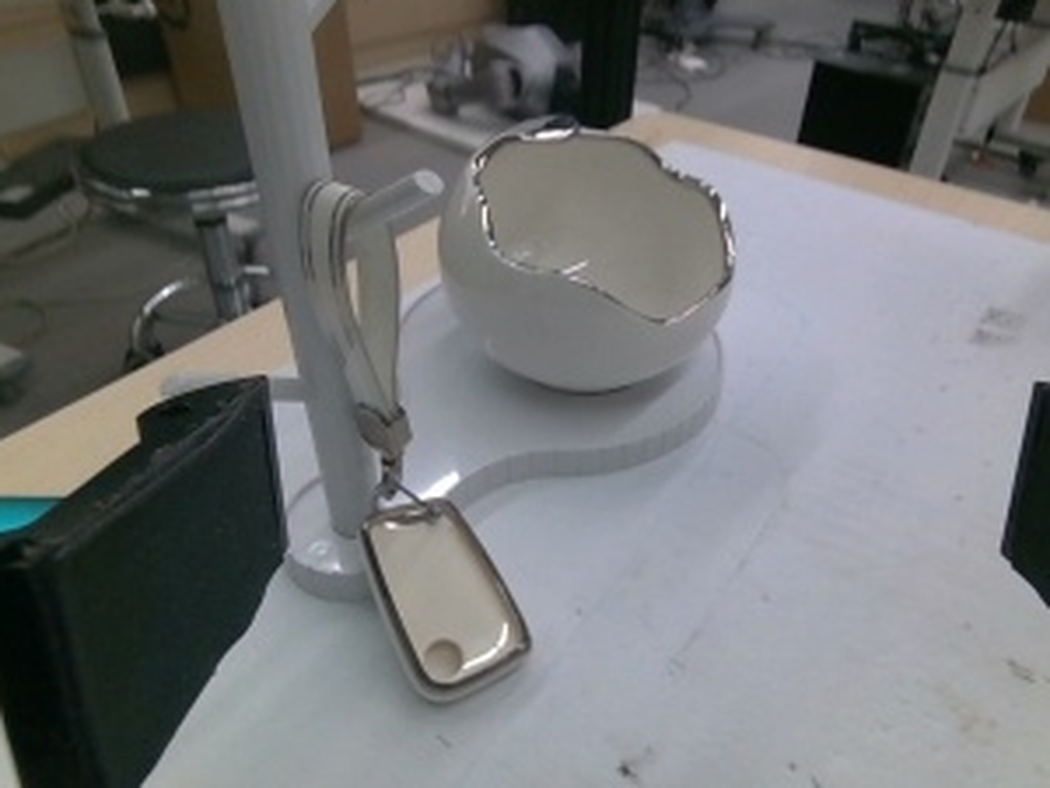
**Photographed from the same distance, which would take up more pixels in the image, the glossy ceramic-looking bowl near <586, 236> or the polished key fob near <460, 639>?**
the glossy ceramic-looking bowl

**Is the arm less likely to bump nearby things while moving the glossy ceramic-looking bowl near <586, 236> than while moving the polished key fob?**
no

